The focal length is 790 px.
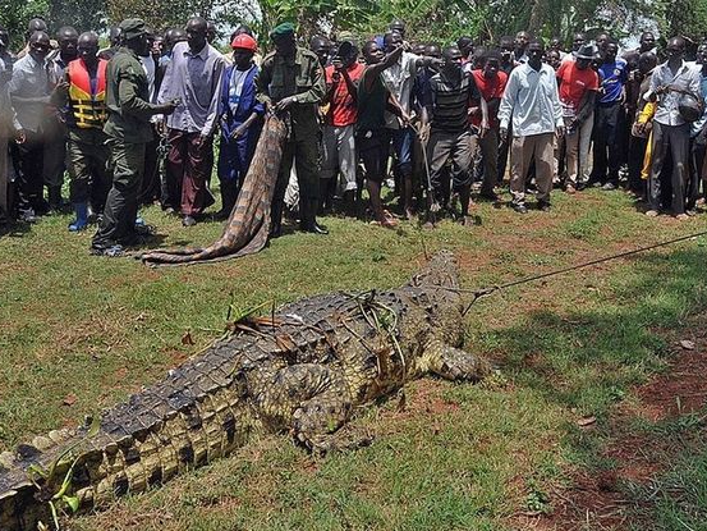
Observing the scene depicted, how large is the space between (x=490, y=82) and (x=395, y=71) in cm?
148

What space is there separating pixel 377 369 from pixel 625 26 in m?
21.5

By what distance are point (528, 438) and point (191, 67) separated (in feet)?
20.0

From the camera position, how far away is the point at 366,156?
924cm

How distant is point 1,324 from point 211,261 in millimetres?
2098

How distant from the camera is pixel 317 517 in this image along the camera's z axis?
3.75 m

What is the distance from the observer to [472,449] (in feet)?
14.3

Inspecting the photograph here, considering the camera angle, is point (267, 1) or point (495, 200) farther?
point (267, 1)

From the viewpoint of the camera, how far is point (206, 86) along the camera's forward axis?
29.1 feet

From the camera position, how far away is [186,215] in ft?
30.1

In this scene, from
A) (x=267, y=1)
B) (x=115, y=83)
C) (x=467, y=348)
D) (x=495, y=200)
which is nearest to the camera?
(x=467, y=348)

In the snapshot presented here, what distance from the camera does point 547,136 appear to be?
10.0 metres

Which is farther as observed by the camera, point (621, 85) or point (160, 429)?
point (621, 85)

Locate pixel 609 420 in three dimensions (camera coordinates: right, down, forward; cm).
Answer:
(152, 92, 465)

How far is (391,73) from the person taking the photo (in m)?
9.68

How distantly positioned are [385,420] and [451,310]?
4.27 feet

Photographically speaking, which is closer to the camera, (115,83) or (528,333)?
(528,333)

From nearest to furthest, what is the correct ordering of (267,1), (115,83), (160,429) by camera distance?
1. (160,429)
2. (115,83)
3. (267,1)

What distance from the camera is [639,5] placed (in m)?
22.7

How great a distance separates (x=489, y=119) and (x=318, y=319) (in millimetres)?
6119

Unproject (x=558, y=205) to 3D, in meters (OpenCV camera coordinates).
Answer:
(2.76, -0.81, 10.63)

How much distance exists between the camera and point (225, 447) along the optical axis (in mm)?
4245

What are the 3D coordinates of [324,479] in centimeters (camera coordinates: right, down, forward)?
(-15, 109, 408)
